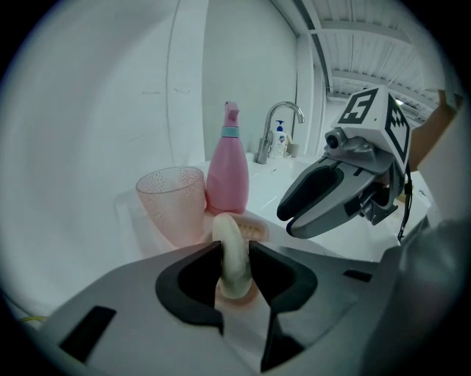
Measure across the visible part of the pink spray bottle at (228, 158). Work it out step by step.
Actual size: about 5.4 cm
Endpoints: (212, 158), (246, 158)
Size in the image = 246 - 212 = 34 px
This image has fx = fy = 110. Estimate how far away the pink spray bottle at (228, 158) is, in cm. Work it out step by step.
Distance from the camera = focal length * actual size / size in the image = 110 * 5.4 / 34 = 17.5 cm
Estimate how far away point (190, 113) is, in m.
0.240
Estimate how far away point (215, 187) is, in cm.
17.3
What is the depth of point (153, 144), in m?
0.209
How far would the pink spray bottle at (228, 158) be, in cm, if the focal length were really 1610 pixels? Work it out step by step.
Distance from the camera = focal length * actual size / size in the image = 1610 * 5.4 / 34 = 255.7 cm
